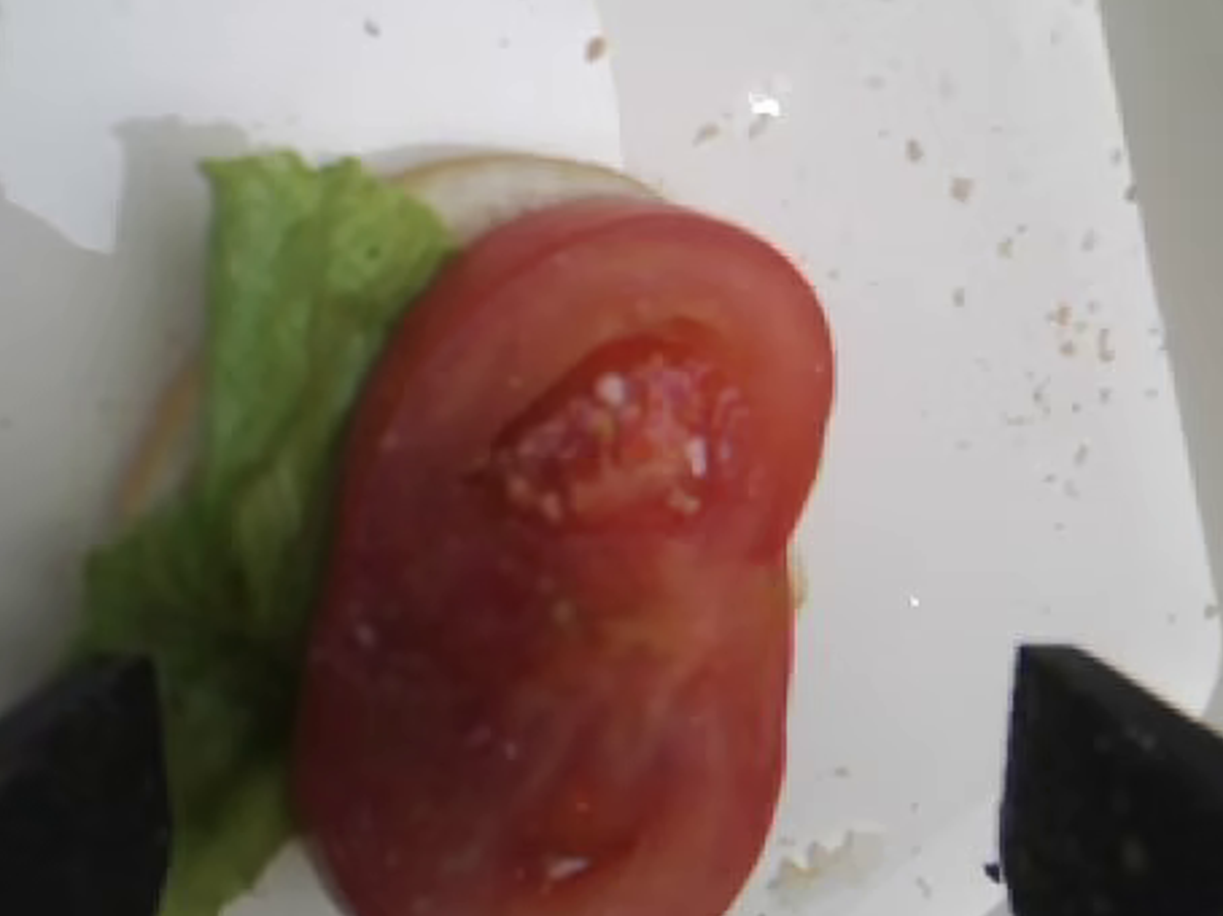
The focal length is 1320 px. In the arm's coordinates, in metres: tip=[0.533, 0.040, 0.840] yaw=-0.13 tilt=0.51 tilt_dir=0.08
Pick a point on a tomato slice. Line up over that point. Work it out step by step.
Tomato slice: pixel (542, 728)
Where the gripper would land: (489, 657)
Gap right in the image ≈ 0.005 m
Gap up in the image ≈ -0.009 m
Image right, in the arm's axes = (cos(yaw), sin(yaw)) = (cos(-0.13), sin(-0.13)) = (0.992, -0.130)
Image up, in the arm's axes = (-sin(yaw), cos(yaw)) = (0.130, 0.992)
Move = gap right · image right + gap up · image up = 0.005 · (0.992, -0.130) + (-0.009) · (0.130, 0.992) = (0.004, -0.010) m
Target = tip + move = (0.533, 0.040) + (0.004, -0.010) = (0.537, 0.030) m
Distance to move = √(0.004² + (-0.010)²) = 0.011 m
Already lined up (within 0.02 m)? 0.011 < 0.02, so yes
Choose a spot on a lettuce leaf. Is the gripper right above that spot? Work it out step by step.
Lettuce leaf: pixel (321, 251)
Where the gripper would land: (489, 657)
Gap right in the image ≈ -0.015 m
Gap up in the image ≈ 0.043 m
Image right, in the arm's axes = (cos(yaw), sin(yaw)) = (cos(-0.13), sin(-0.13)) = (0.992, -0.130)
Image up, in the arm's axes = (-sin(yaw), cos(yaw)) = (0.130, 0.992)
Move = gap right · image right + gap up · image up = -0.015 · (0.992, -0.130) + 0.043 · (0.130, 0.992) = (-0.009, 0.045) m
Target = tip + move = (0.533, 0.040) + (-0.009, 0.045) = (0.524, 0.085) m
Distance to move = √((-0.009)² + 0.045²) = 0.046 m
Lined up (within 0.02 m)? 0.046 ≥ 0.02, so no
